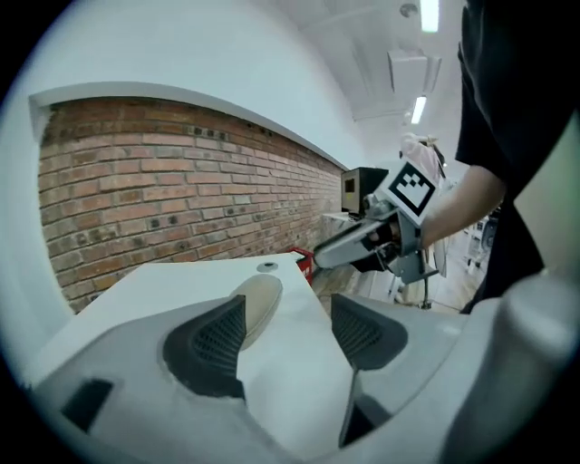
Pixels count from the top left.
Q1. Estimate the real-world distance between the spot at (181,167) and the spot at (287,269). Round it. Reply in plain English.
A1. The direct distance between the spot at (181,167) and the spot at (287,269) works out to 0.62 meters.

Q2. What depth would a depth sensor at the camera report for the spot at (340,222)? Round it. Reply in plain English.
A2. In this image, the depth of the spot at (340,222) is roughly 1.68 meters.

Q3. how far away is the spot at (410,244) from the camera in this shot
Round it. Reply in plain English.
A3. From where the picture was taken, the spot at (410,244) is about 0.13 meters away.

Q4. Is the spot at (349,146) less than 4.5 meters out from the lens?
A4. yes

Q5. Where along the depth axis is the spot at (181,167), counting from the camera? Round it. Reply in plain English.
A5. The estimated depth of the spot at (181,167) from the camera is 0.48 meters.

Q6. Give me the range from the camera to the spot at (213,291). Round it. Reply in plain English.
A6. In this image, the depth of the spot at (213,291) is roughly 0.29 meters.

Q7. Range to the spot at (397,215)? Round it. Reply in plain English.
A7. The range from the camera to the spot at (397,215) is 0.14 meters.

